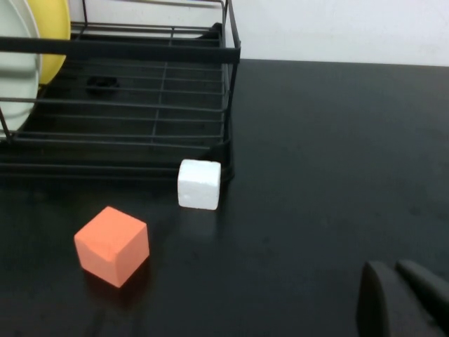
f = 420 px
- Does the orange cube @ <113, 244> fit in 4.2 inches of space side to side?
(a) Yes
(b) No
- a
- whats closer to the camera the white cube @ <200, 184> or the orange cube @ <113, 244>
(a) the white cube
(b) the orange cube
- b
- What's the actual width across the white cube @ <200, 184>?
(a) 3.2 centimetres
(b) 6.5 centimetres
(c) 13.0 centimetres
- a
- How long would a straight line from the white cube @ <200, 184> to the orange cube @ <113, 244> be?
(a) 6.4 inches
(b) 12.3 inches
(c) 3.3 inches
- c
